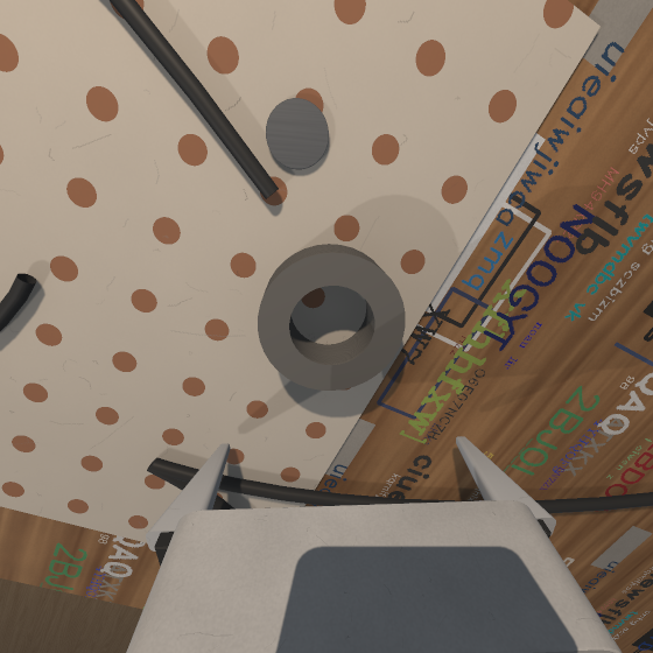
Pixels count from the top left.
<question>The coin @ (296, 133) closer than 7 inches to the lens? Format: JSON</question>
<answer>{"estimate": true}</answer>
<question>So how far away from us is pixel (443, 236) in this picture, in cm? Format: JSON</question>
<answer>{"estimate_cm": 13.9}</answer>
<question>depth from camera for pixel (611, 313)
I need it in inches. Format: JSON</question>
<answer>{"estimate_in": 6.3}</answer>
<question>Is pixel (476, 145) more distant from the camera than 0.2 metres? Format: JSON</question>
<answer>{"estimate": false}</answer>
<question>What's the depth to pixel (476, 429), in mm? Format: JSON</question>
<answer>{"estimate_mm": 179}</answer>
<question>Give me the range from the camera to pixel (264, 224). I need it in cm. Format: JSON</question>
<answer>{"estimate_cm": 13.3}</answer>
